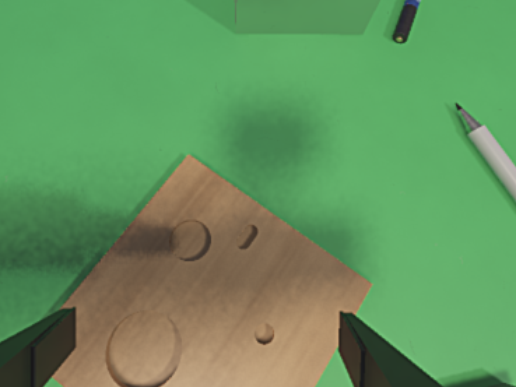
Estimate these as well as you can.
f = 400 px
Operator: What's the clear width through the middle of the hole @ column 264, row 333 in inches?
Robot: approximately 0.4 inches
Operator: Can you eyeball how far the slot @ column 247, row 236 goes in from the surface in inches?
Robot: approximately 0.2 inches
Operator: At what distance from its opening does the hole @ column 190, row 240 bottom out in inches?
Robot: approximately 0.2 inches
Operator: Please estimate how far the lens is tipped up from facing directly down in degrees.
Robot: approximately 15°
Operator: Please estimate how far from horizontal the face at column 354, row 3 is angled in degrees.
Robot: approximately 90°
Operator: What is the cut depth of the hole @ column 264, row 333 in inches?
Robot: approximately 0.2 inches
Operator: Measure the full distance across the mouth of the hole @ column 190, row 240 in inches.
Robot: approximately 0.9 inches
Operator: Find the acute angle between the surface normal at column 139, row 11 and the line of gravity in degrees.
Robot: approximately 0°
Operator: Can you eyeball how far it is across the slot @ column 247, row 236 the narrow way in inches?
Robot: approximately 0.3 inches
